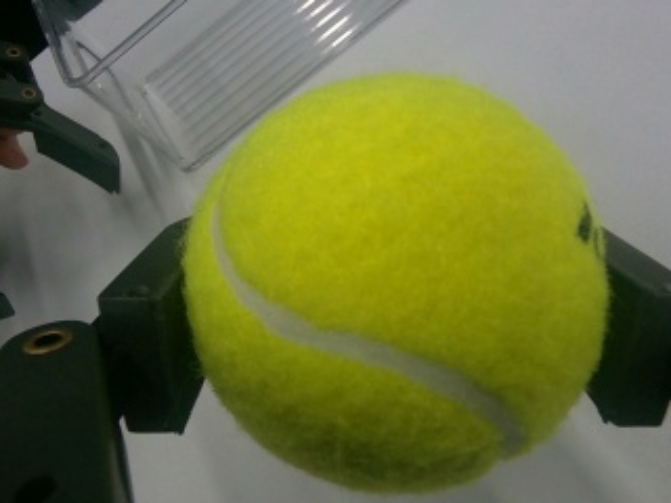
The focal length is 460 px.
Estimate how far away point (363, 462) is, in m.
0.058
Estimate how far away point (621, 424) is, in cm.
7.7
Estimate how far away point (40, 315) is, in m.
0.250
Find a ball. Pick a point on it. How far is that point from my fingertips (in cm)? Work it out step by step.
Where the fingertips would meet: at (381, 277), depth ~ 11.2 cm
Ball: at (395, 279), depth ~ 5.4 cm
Ahead = object depth - fingertip depth = 5.4 - 11.2 = -5.8 cm
Right of the fingertips ~ -0.3 cm
Down from the fingertips ~ -0.3 cm
Total distance = sqrt(ahead**2 + right**2 + down**2) = sqrt((-5.8)**2 + (-0.3)**2 + (-0.3)**2) = 5.8 cm
